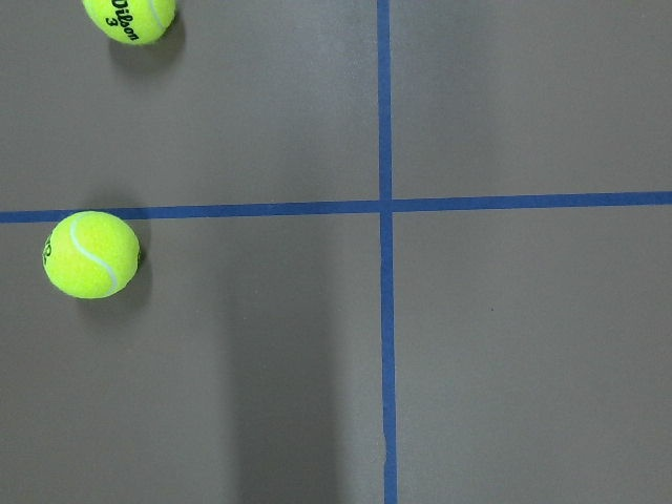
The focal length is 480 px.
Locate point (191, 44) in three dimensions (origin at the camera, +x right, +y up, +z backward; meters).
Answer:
(-0.123, 0.175, -0.412)

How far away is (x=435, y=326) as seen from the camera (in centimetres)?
38.5

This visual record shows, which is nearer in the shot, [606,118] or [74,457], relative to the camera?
[606,118]

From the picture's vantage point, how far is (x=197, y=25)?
412 mm

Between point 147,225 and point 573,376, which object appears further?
point 147,225

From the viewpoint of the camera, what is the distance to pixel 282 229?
15.71 inches

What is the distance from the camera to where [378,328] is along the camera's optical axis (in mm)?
389

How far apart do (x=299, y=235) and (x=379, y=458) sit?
0.19 meters

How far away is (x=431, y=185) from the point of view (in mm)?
388

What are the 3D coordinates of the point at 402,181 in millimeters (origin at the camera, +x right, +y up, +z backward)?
(54, 56, -391)

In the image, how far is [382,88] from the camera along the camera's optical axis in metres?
0.40

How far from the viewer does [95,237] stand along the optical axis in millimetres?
353

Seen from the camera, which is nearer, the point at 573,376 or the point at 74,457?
the point at 573,376

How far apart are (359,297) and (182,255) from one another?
0.500 ft

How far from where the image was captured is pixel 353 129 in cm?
39.6

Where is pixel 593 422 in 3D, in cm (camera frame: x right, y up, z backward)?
(19.8, -13.3, -37.1)

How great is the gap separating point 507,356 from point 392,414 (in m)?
0.10

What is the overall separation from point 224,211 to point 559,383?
11.79 inches

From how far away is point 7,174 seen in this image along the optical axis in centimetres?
42.5

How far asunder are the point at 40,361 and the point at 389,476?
30.9cm

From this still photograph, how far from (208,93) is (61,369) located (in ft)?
0.87
